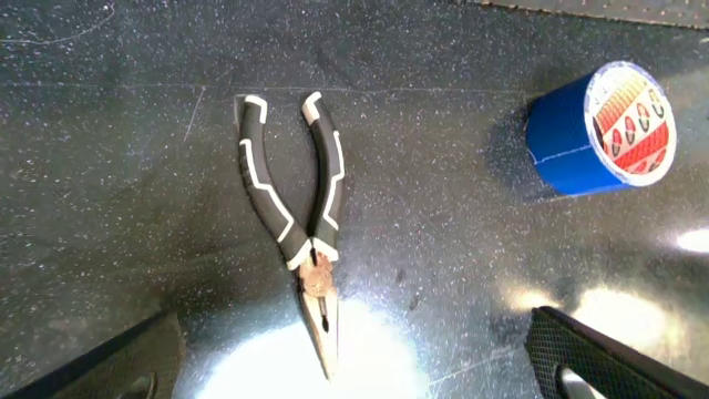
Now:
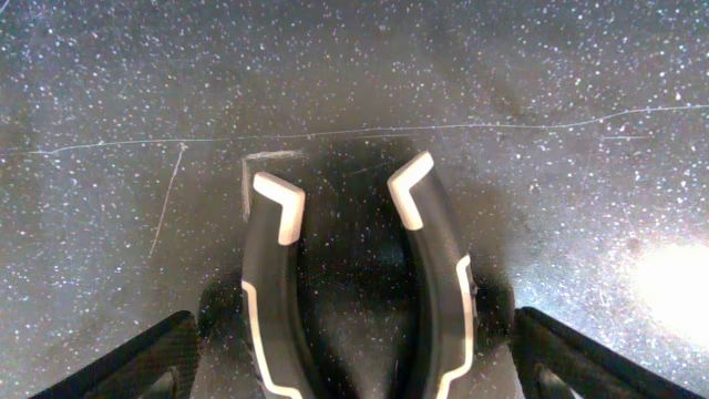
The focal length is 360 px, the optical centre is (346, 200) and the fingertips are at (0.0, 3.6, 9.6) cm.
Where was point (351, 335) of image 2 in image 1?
[288, 181]
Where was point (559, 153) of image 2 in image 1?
[371, 103]
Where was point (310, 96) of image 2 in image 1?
[265, 72]
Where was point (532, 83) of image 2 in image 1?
[357, 75]
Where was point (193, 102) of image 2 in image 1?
[209, 69]
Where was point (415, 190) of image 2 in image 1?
[315, 103]
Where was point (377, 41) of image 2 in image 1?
[293, 52]
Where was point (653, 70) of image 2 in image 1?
[400, 75]
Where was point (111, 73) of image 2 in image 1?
[166, 52]
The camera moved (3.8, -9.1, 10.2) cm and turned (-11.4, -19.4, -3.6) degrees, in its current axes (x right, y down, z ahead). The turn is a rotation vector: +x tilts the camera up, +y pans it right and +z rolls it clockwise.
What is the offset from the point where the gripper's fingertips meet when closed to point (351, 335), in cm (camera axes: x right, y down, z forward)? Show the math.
In image 1: (288, 181)
Lens distortion: small
With the camera's turn undone = (288, 181) rotated by (11.4, 19.4, 3.6) degrees = (415, 107)
Shift in y = 107 - 335 = -228 px
Pixels from centre = 107 - 200 = -93 px
Depth = (focal length × move down - pixels from centre × move ahead) / shift = (360 × (-9.1) - (-93) × 10.2) / (-228) = (-3276 - (-948.6)) / (-228) = -2327.4 / (-228) = 10.2 cm
Right of the camera = (x - centre x) × depth / focal length = (351 - 346) × 10.2 / 360 = 0.1 cm
Down from the camera = (y - centre y) × depth / focal length = (335 - 200) × 10.2 / 360 = 3.8 cm
From the fingertips = (right, down, depth) - fingertips = (0.1, 3.8, 10.2) - (0.0, 3.6, 9.6) = (0.1, 0.2, 0.6) cm
Between the fingers? yes
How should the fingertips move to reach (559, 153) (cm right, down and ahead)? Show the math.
In image 1: (371, 103)
Lens distortion: small
With the camera's turn undone = (371, 103) rotated by (11.4, 19.4, 3.6) degrees = (520, 13)
Shift in y = 13 - 153 = -140 px
Pixels from centre = 13 - 200 = -187 px
Depth = (focal length × move down - pixels from centre × move ahead) / shift = (360 × (-9.1) - (-187) × 10.2) / (-140) = (-3276 - (-1907.4)) / (-140) = -1368.6 / (-140) = 9.8 cm
Right of the camera = (x - centre x) × depth / focal length = (559 - 346) × 9.8 / 360 = 5.8 cm
Down from the camera = (y - centre y) × depth / focal length = (153 - 200) × 9.8 / 360 = -1.3 cm
From the fingertips = (right, down, depth) - fingertips = (5.8, -1.3, 9.8) - (0.0, 3.6, 9.6) = (5.8, -4.9, 0.2) cm
Between the fingers? no
